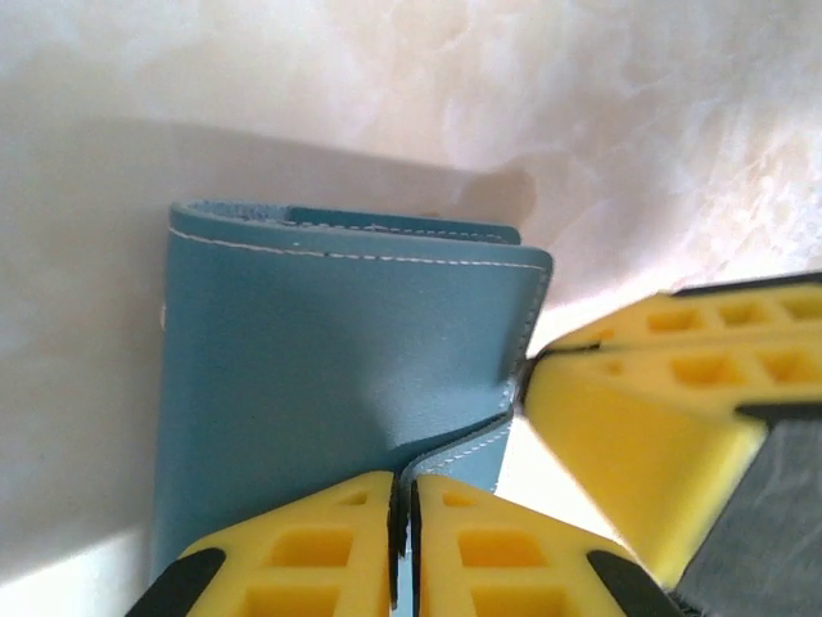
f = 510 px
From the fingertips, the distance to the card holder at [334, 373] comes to 3.1 cm.
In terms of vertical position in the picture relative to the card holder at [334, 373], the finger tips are further down.
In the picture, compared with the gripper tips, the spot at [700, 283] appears higher.
